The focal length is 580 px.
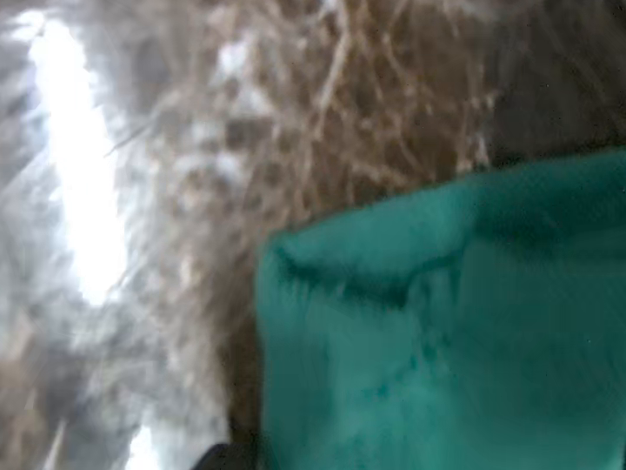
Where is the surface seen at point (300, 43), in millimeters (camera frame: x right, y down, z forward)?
(-1, -27, 87)

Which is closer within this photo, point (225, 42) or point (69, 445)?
point (225, 42)

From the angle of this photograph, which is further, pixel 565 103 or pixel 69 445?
pixel 69 445

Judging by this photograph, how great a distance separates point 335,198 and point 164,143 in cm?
2.6

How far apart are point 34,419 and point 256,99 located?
60 millimetres

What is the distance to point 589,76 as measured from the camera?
86mm

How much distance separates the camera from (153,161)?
0.310 ft

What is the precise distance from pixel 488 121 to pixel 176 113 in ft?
0.155

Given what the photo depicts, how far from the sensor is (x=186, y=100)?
0.091 metres

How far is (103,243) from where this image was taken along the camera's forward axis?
0.099 meters

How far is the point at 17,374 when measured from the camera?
107 mm

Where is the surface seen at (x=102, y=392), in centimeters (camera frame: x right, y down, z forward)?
(-3.1, 2.2, 10.8)

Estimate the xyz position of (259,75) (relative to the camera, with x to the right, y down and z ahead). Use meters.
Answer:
(-0.007, -0.023, 0.089)

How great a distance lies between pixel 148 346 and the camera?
10.5cm

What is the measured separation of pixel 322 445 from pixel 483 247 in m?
0.039

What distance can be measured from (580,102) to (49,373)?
9.3 cm

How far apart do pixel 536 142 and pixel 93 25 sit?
0.068 m

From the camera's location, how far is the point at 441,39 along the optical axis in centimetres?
8.6

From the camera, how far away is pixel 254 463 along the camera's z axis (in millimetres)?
111

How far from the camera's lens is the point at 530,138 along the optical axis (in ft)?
0.297
